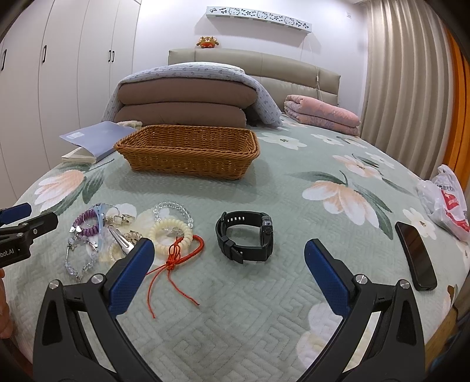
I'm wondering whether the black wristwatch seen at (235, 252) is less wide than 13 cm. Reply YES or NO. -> YES
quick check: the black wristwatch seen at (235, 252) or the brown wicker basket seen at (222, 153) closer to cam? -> the black wristwatch
